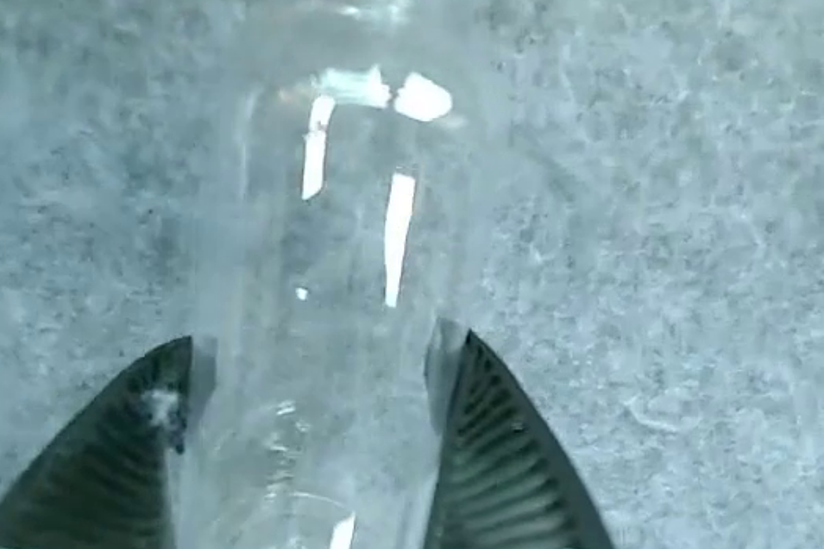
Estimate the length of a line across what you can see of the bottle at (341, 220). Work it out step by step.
Actual size ~ 5.1 cm
Edges: (206, 198), (468, 241)
Size in the image = sqrt((468 - 206)**2 + (241 - 198)**2) = 266 px
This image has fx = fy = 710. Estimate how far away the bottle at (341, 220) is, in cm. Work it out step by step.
Depth = focal length * actual size / size in the image = 710 * 5.1 / 266 = 13.6 cm
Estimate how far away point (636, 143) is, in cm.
14.2
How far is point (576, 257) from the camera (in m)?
0.144
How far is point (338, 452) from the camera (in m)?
0.135
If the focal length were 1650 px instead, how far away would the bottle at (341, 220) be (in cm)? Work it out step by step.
Depth = focal length * actual size / size in the image = 1650 * 5.1 / 266 = 31.6 cm
